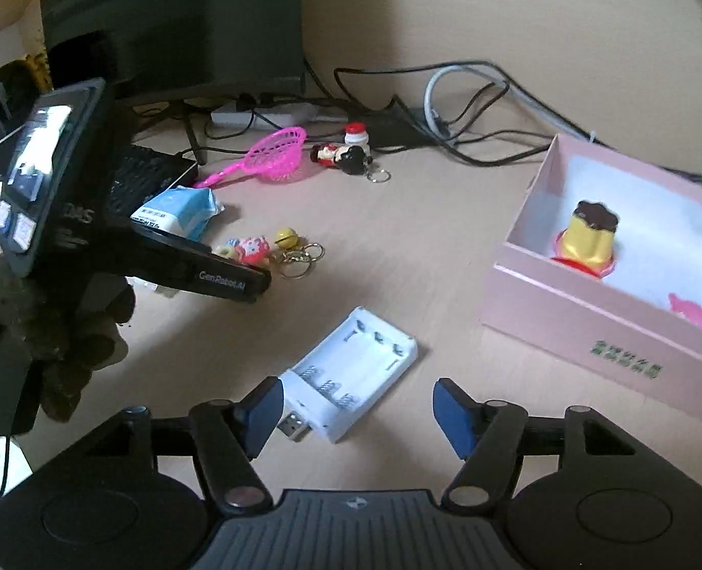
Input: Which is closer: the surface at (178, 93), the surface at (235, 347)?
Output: The surface at (235, 347)
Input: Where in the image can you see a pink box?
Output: (622, 320)
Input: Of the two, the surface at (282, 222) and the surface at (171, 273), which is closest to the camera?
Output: The surface at (171, 273)
